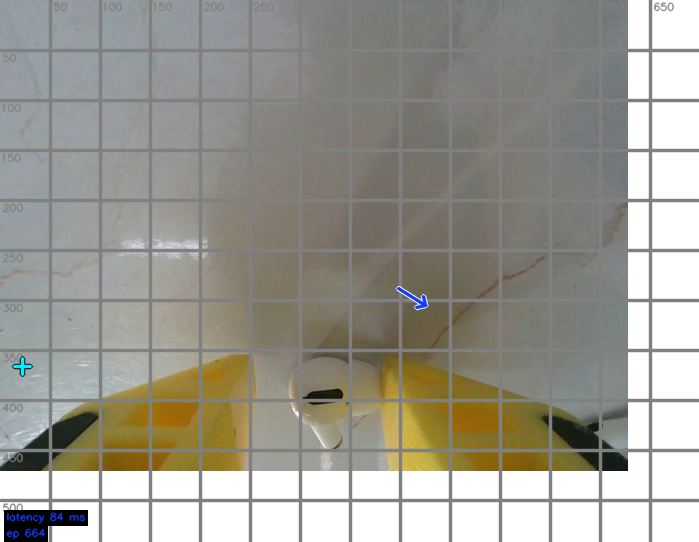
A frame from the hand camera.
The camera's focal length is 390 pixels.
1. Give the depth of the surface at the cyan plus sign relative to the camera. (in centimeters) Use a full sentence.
The camera depth at the surface at the cyan plus sign is 11.3 centimeters.
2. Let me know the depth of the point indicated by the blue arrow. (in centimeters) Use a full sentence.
The point indicated by the blue arrow sits 8.6 centimeters from the camera.
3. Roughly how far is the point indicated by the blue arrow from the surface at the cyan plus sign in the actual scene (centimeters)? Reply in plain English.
Straight-line distance, the point indicated by the blue arrow to the surface at the cyan plus sign: 11.7 centimeters.
